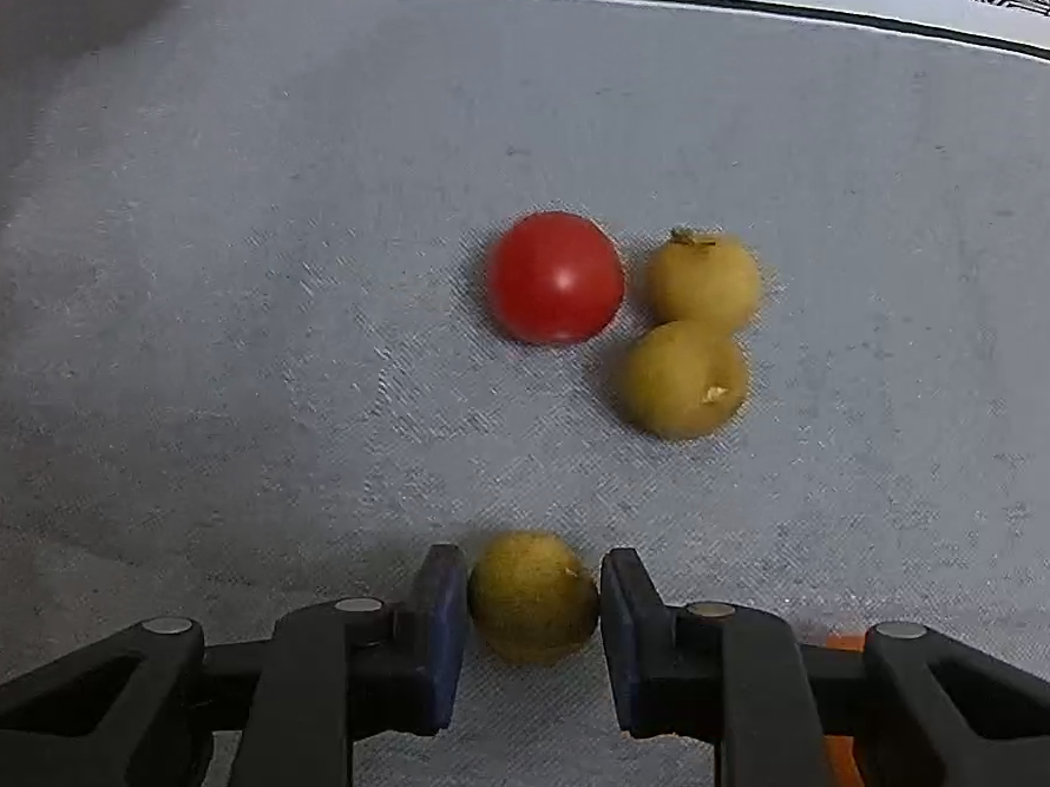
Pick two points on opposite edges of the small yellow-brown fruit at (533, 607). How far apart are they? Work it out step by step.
Real size ≈ 2.4 cm
Opposite edges: (533, 531), (533, 664)
Size in the image = 664 - 531 = 133 px
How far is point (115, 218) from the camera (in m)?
0.201
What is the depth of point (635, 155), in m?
0.246
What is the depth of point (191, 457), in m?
0.188
